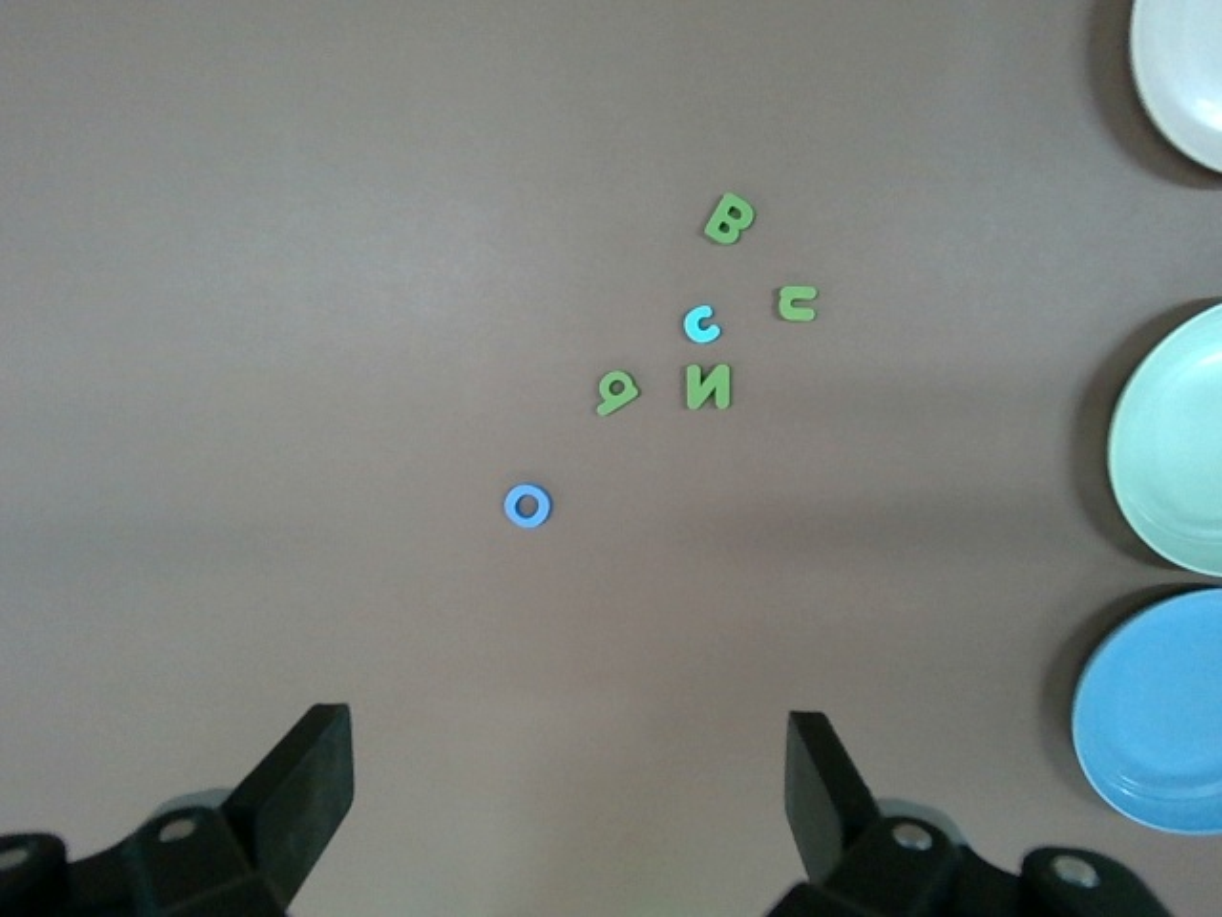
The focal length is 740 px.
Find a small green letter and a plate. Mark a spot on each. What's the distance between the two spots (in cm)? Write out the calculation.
Small green letter: at (732, 218), depth ≈ 50.3 cm
Plate: at (1148, 702), depth ≈ 55.6 cm
Offset in the image plane ≈ 47.6 cm
Depth offset = 55.6 - 50.3 = 5.3 cm
Distance = √(offset in the image plane² + depth offset²) = √(47.6² + 5.3²) = 47.9 cm
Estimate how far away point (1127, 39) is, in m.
0.480
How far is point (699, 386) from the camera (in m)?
0.527
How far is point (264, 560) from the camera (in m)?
0.567
